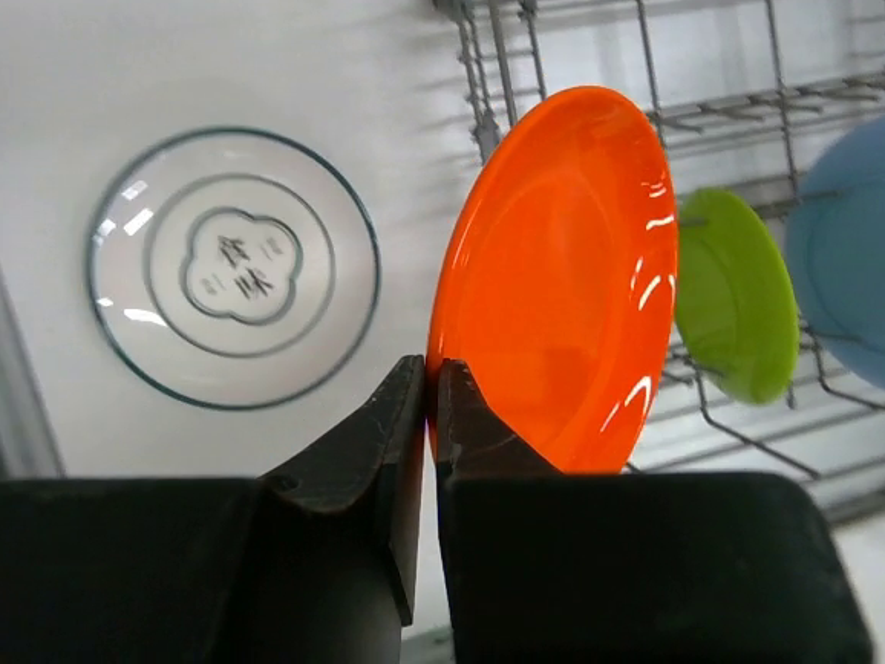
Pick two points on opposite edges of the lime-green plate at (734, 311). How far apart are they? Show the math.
Physical span ≈ 13.4 cm
Edge pixels: (737, 196), (737, 398)
Span in the image = 398 - 196 = 202 px
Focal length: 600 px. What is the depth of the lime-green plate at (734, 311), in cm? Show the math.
Depth = focal length × physical span / span in the image = 600 × 13.4 / 202 = 39.8 cm
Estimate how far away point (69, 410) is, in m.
0.437
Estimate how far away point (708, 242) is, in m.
0.384
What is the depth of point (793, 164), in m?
0.515
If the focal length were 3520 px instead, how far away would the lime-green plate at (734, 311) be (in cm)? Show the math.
Depth = focal length × physical span / span in the image = 3520 × 13.4 / 202 = 233.5 cm
